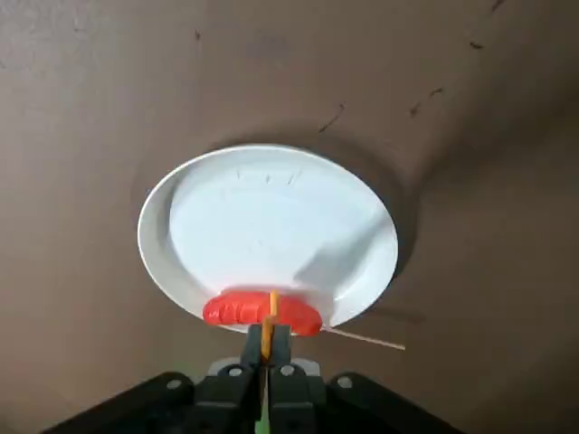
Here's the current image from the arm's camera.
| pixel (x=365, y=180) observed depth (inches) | 9.0 |
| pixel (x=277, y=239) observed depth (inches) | 10.1 |
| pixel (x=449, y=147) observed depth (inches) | 8.3 |
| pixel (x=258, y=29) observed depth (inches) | 6.9 |
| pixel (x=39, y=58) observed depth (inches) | 7.5 |
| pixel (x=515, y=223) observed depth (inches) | 9.6 |
